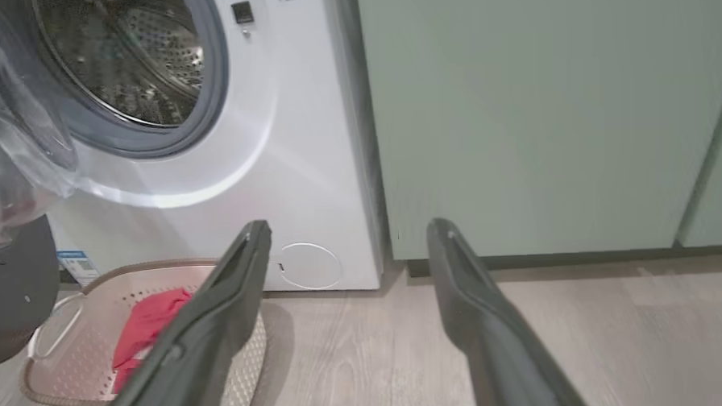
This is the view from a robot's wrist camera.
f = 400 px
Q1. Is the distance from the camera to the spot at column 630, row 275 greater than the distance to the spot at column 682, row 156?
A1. yes

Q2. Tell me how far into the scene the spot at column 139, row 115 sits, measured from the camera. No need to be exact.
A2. about 62 cm

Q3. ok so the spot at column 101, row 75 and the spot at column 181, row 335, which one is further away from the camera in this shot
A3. the spot at column 101, row 75

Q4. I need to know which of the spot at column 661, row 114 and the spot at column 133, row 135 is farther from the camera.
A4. the spot at column 133, row 135

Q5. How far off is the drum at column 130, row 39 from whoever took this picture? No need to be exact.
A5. about 60 cm

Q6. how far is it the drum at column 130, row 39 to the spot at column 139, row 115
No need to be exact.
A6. about 12 cm

